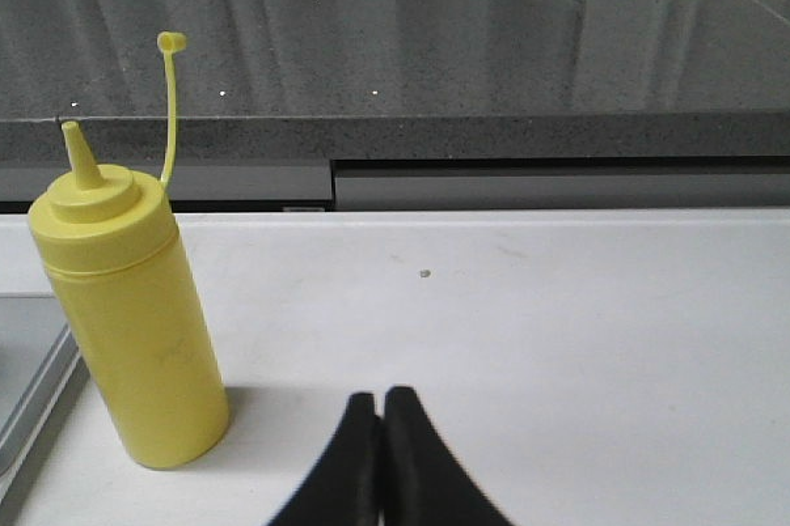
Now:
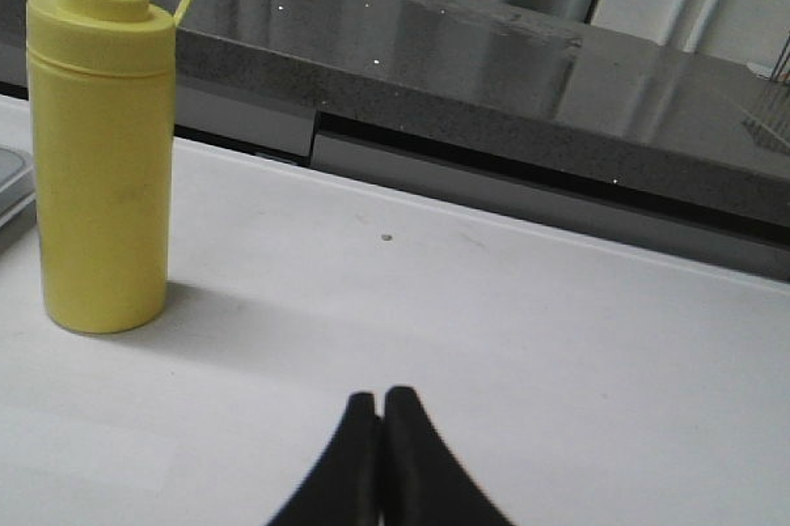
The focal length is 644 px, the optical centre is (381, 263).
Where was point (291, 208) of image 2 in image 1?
[327, 265]
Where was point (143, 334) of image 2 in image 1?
[218, 454]
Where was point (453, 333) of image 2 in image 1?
[508, 371]
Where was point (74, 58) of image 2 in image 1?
[84, 265]
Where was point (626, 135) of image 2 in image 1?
[649, 103]
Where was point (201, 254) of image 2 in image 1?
[253, 346]
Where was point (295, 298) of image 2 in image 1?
[349, 373]
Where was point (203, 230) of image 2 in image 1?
[250, 317]
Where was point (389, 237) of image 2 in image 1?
[428, 272]
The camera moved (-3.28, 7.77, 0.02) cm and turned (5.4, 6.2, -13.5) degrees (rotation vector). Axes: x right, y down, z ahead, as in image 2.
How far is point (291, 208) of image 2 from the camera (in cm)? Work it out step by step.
In image 1: (327, 265)
Lens distortion: small
With the camera's turn undone = (327, 265) rotated by (-5.4, -6.2, 13.5) degrees = (250, 305)
Parallax in y = 305 - 208 = 97 px
Pixels from centre = 305 - 263 = 42 px
Depth = (focal length * move down - pixels from centre * move ahead) / parallax = (644 * 7.77 - 42 * 0.02) / 97 = (5003.88 - 0.84) / 97 = 5003.04 / 97 = 51.6 cm
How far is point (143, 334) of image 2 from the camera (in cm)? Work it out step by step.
In image 1: (218, 454)
Lens distortion: small
With the camera's turn undone = (218, 454) rotated by (-5.4, -6.2, 13.5) degrees = (85, 475)
Parallax in y = 475 - 334 = 141 px
Pixels from centre = 475 - 263 = 212 px
Depth = (focal length * move down - pixels from centre * move ahead) / parallax = (644 * 7.77 - 212 * 0.02) / 141 = (5003.88 - 4.24) / 141 = 4999.64 / 141 = 35.5 cm
